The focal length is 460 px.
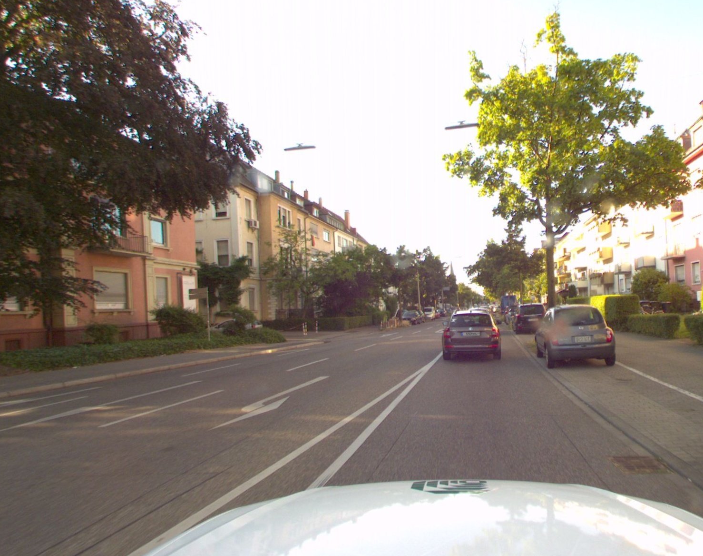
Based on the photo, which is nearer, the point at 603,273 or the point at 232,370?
the point at 232,370

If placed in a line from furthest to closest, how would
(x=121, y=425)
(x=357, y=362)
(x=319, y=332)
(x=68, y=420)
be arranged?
(x=319, y=332) > (x=357, y=362) > (x=68, y=420) > (x=121, y=425)

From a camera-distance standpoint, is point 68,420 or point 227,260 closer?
point 68,420

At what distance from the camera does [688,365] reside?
352 inches

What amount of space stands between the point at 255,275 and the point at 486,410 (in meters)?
36.0

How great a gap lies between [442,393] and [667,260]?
32351mm

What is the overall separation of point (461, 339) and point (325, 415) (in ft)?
21.0

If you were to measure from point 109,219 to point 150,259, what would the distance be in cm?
1236

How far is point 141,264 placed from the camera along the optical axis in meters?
28.0

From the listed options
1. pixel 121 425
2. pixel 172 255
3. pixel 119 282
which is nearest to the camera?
pixel 121 425

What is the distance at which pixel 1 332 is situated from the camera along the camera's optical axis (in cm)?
2131

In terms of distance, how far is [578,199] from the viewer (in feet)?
46.8

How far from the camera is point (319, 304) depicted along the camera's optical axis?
47.5 m

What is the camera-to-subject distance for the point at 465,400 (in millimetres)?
7342

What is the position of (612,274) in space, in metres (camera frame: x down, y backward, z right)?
(-0.45, -45.38, 28.23)

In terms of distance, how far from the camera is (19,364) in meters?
17.3

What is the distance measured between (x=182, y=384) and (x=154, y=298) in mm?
18962

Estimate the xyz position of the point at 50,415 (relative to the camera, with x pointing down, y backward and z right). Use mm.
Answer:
(2349, -8921, -4965)

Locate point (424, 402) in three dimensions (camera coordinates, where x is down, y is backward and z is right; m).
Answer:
(2.03, -7.45, 1.23)

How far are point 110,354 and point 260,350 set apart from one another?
576cm

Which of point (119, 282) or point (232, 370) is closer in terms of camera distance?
point (232, 370)

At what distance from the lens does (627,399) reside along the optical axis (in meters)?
6.46

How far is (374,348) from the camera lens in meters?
19.1
